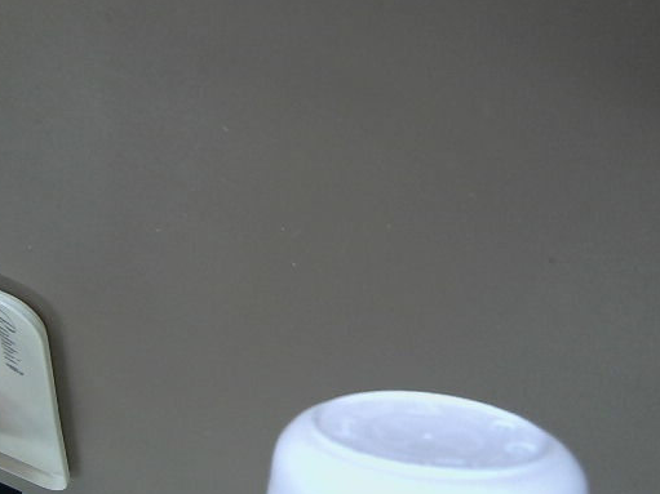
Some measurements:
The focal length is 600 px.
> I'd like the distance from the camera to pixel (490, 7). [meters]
About 0.220 meters
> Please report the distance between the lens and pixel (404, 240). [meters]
About 0.304 meters
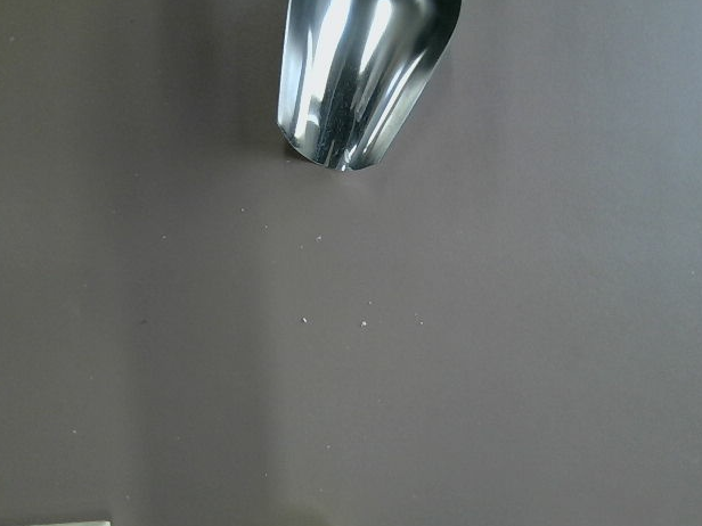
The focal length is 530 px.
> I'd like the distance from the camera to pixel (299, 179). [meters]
About 0.340 meters
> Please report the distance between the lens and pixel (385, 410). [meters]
About 0.353 meters
